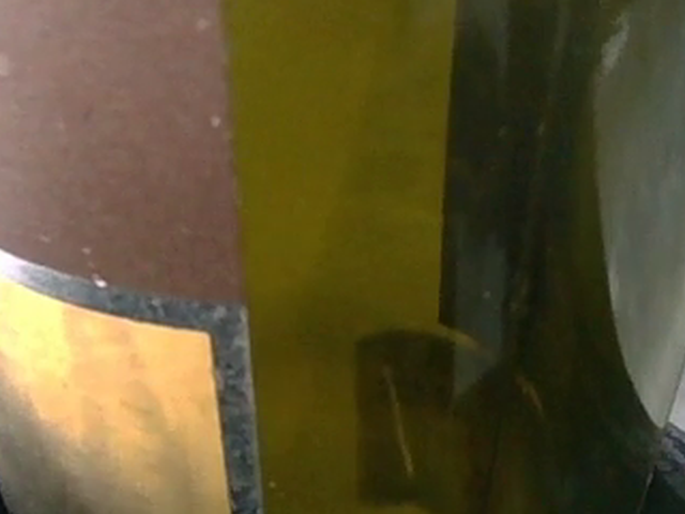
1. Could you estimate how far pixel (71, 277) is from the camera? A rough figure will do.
6 centimeters.
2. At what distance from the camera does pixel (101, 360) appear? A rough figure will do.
6 centimeters.
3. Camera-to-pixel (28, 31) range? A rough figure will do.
5 centimeters.
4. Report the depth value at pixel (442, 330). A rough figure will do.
6 centimeters.
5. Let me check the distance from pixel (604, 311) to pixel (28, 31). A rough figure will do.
4 centimeters.
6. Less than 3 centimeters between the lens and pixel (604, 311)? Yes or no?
No.
